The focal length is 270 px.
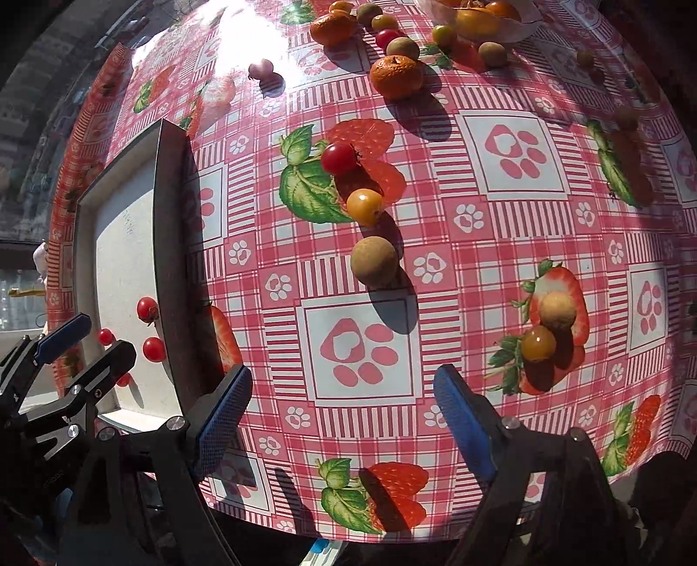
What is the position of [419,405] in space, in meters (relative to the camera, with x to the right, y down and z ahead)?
(0.049, 0.069, 0.157)

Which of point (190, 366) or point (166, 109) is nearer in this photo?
point (190, 366)

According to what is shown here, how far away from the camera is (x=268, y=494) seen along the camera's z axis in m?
0.186

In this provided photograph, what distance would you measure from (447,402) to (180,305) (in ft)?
0.635

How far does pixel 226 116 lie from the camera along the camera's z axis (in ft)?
0.614

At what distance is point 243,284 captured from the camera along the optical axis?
0.600ft

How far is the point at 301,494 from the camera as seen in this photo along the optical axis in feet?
0.586

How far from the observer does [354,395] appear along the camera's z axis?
0.166m

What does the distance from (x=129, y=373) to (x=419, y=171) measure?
13.29 inches

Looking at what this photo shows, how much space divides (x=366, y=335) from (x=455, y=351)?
57 mm

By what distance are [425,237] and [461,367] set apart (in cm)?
8.2

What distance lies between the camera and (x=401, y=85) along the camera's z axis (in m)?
0.132

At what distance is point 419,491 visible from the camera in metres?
0.156

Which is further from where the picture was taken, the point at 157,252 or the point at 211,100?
the point at 211,100

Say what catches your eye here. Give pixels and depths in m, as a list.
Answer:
- brown round fruit (374, 261): 0.138 m
- yellow tomato (364, 205): 0.144 m
- pale fruit (557, 310): 0.115 m
- worktop (500, 243): 0.142 m
- red tomato (339, 158): 0.148 m

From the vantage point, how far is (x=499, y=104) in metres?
0.134

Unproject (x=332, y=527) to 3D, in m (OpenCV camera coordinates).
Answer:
(-0.008, 0.199, 0.169)
